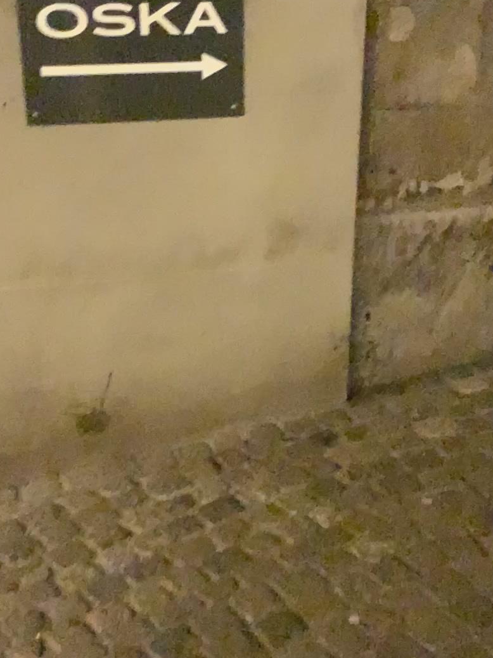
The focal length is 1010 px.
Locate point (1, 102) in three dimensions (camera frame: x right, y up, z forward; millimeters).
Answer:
(-589, 543, 2463)

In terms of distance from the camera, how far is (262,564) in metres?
2.35

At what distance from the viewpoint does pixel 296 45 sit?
2.66 m

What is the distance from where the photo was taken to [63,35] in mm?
2456

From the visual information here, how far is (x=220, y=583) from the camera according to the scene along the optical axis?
229cm

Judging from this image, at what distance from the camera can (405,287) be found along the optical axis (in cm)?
309

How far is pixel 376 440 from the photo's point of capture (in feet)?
9.42

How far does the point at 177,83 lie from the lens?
8.48ft

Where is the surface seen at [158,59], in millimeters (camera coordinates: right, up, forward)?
(-219, 668, 2553)

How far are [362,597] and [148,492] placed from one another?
733 mm

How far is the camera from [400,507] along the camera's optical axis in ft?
8.35

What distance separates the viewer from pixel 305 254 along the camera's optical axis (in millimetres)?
2866

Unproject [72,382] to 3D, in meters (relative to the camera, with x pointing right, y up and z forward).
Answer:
(-0.47, -0.15, 2.76)
